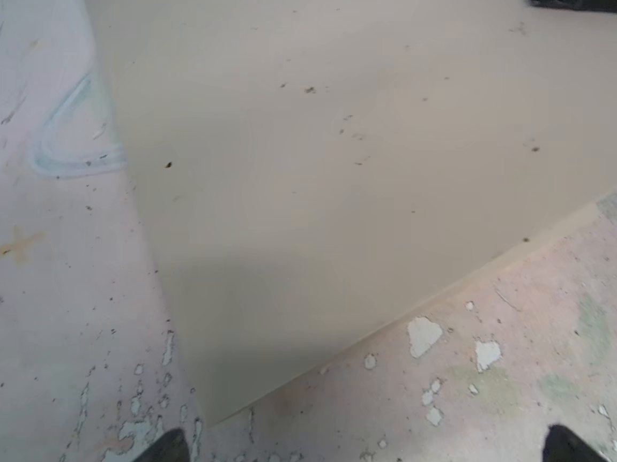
Measured from the camera, the folder at column 364, row 150 is 15.8 cm away.
Measured from the camera, the surface at column 440, row 407 is 17.6 cm away.
Measured from the camera, the surface at column 145, row 328 is 20.5 cm away.
Measured from the camera, the surface at column 110, row 235 is 22.5 cm away.
Measured from the camera, the surface at column 399, row 267 is 13.7 cm away.
Measured from the camera, the surface at column 428, row 391 is 17.9 cm away.
In this image, the depth of the surface at column 246, row 256 is roughly 16.7 cm.
The image puts the surface at column 366, row 347 at a depth of 19.0 cm.
